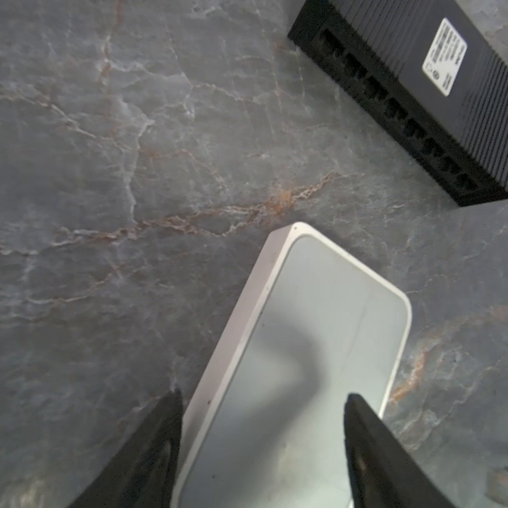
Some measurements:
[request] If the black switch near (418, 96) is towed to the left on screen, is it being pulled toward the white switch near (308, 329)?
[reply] Yes
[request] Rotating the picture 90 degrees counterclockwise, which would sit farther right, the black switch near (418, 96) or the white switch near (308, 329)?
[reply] The white switch
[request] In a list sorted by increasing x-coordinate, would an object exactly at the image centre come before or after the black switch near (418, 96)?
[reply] Before
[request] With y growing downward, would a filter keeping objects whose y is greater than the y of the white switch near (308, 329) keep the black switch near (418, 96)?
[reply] No
